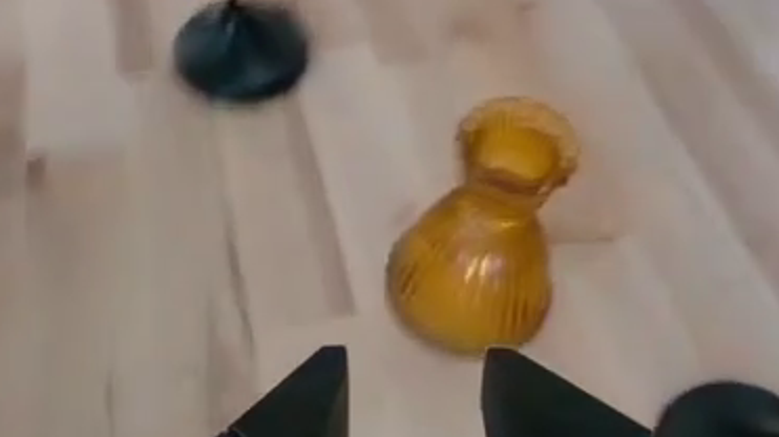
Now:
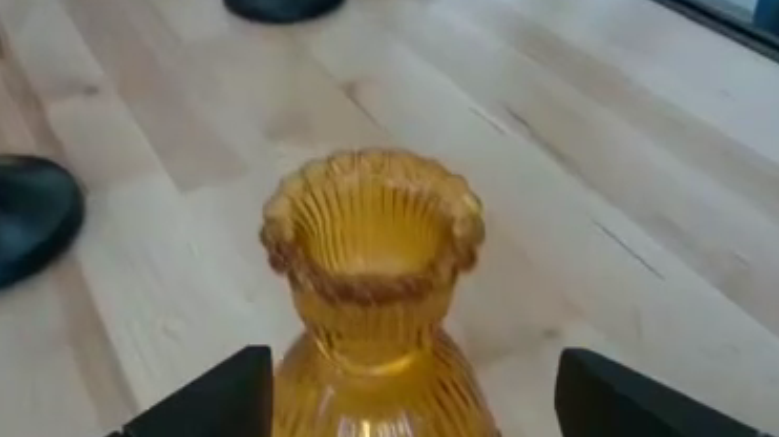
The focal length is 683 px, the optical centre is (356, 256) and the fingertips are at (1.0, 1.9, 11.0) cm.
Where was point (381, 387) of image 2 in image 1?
[490, 236]
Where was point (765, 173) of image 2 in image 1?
out of view
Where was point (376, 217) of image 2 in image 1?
[520, 141]
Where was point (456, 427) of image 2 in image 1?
[527, 274]
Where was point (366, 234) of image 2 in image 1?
[511, 148]
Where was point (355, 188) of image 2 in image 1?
[514, 121]
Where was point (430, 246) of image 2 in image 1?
[544, 168]
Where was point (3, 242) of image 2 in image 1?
[253, 71]
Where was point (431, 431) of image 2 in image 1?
[512, 272]
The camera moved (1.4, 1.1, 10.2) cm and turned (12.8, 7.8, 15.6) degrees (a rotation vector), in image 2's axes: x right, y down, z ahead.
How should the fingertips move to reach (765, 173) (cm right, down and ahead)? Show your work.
Same point in image 1: out of view, so can't triangulate
Depth by eye ~ 26.3 cm
Right of the camera ~ 15.9 cm
Down from the camera ~ -3.2 cm
From the fingertips = (right, down, depth) - fingertips = (15.9, -3.2, 26.3) - (1.0, 1.9, 11.0) = (14.9, -5.1, 15.3) cm
Would the fingertips close on that exact spot? no
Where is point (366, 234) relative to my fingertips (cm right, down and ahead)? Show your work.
Same point in image 1: (511, 148)
Lens distortion: small
Corrected for the turn = (511, 148) rotated by (-12.8, -7.8, -15.6) degrees = (402, 277)
Parallax in y = 277 - 234 = 43 px
Pixels from centre = 277 - 256 = 21 px
Depth = (focal length * move down - pixels from centre * move ahead) / parallax = (683 * 1.1 - 21 * 10.2) / 43 = (751.3 - 214.2) / 43 = 537.1 / 43 = 12.5 cm
Right of the camera = (x - centre x) * depth / focal length = (366 - 356) * 12.5 / 683 = 0.2 cm
Down from the camera = (y - centre y) * depth / focal length = (234 - 256) * 12.5 / 683 = -0.4 cm
From the fingertips = (right, down, depth) - fingertips = (0.2, -0.4, 12.5) - (1.0, 1.9, 11.0) = (-0.8, -2.3, 1.5) cm
Would the fingertips close on that exact spot? no
